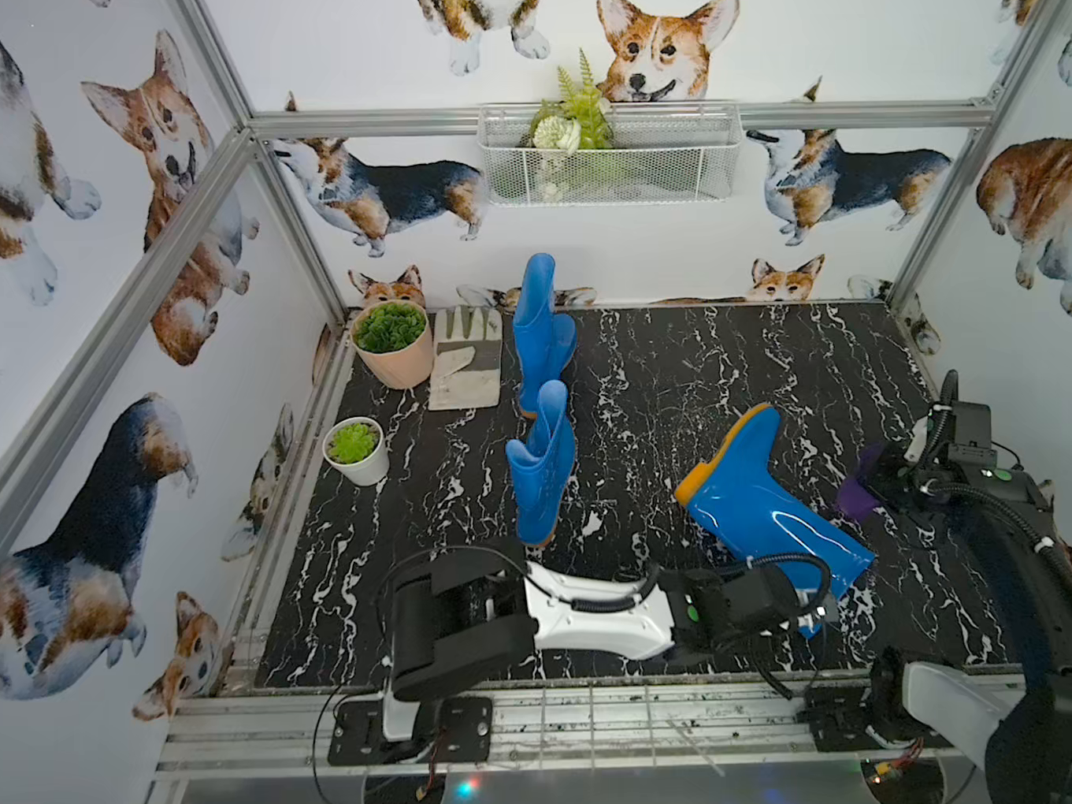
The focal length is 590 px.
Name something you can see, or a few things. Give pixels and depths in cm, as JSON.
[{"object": "green moss in white pot", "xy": [354, 442], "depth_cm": 91.0}, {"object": "small white plant pot", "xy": [355, 445], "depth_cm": 91.3}, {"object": "green plant in pink pot", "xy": [381, 329], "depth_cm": 104.0}, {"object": "fern with white flower", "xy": [577, 119], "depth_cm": 83.6}, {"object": "pink ribbed plant pot", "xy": [393, 340], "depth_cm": 104.3}]
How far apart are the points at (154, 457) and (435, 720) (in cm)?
47.2
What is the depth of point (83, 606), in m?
0.629
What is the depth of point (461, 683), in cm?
46.1
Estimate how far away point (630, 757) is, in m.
0.750
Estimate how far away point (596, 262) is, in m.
1.205
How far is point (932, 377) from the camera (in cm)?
117.8
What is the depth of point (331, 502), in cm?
96.8
